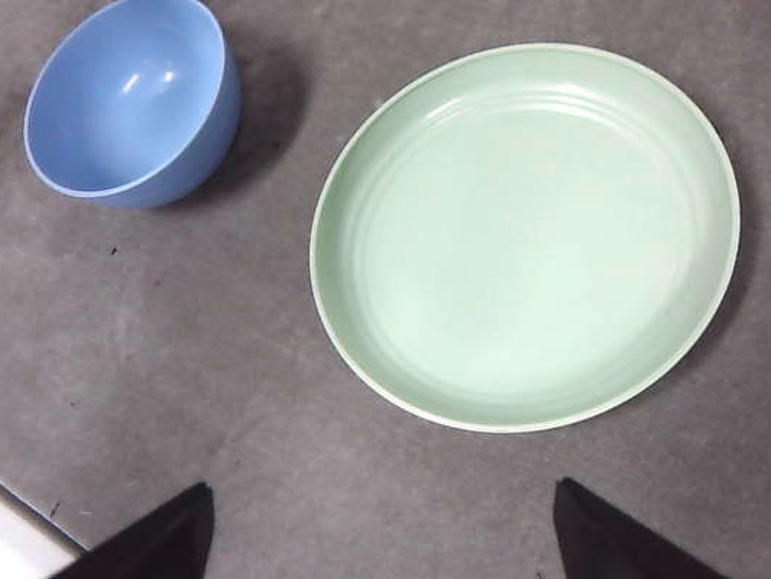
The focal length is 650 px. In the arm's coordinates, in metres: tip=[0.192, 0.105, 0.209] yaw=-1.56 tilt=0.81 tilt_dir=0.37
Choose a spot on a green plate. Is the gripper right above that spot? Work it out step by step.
Green plate: pixel (524, 235)
Going straight down, the gripper lands at: (528, 564)
Gap right in the image ≈ 0.011 m
Gap up in the image ≈ 0.159 m
Image right, in the arm's axes = (cos(yaw), sin(yaw)) = (cos(-1.56), sin(-1.56)) = (0.011, -1.000)
Image up, in the arm's axes = (-sin(yaw), cos(yaw)) = (1.000, 0.011)
Move = gap right · image right + gap up · image up = 0.011 · (0.011, -1.000) + 0.159 · (1.000, 0.011) = (0.159, -0.009) m
Target = tip + move = (0.192, 0.105) + (0.159, -0.009) = (0.351, 0.096) m
Length of the move = √(0.159² + (-0.009)²) = 0.159 m
Lined up (within 0.02 m)? 0.159 ≥ 0.02, so no
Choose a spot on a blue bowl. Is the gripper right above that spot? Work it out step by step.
Blue bowl: pixel (132, 116)
Going straight down, the gripper lands at: (528, 564)
Gap right in the image ≈ -0.233 m
Gap up in the image ≈ 0.280 m
Image right, in the arm's axes = (cos(yaw), sin(yaw)) = (cos(-1.56), sin(-1.56)) = (0.011, -1.000)
Image up, in the arm's axes = (-sin(yaw), cos(yaw)) = (1.000, 0.011)
Move = gap right · image right + gap up · image up = -0.233 · (0.011, -1.000) + 0.280 · (1.000, 0.011) = (0.277, 0.236) m
Target = tip + move = (0.192, 0.105) + (0.277, 0.236) = (0.469, 0.341) m
Length of the move = √(0.277² + 0.236²) = 0.364 m
Lined up (within 0.02 m)? 0.364 ≥ 0.02, so no
